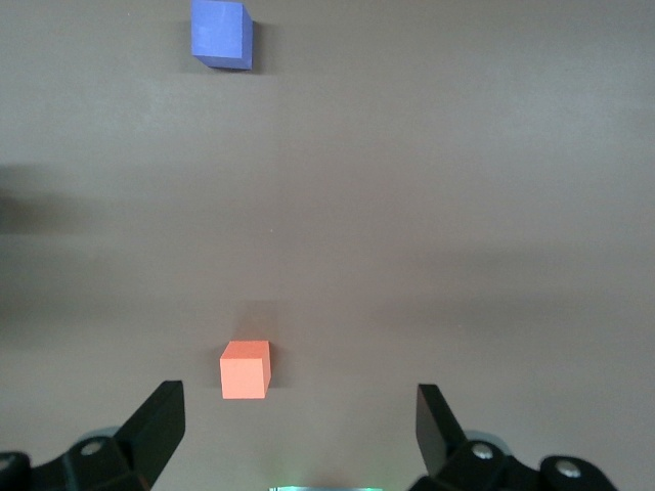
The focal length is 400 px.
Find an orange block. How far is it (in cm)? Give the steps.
Pixel: (247, 369)
Edges: (245, 341), (245, 399)
Size in pixels = 399 - 341 = 58 px
Real size: about 8.4 cm
Depth = focal length * real size / size in pixels = 400 * 8.4 / 58 = 57.9 cm
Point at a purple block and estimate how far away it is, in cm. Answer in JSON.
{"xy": [222, 34], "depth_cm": 45.8}
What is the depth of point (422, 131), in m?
0.54
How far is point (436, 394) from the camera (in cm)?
13.6
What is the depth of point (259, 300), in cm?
59.3
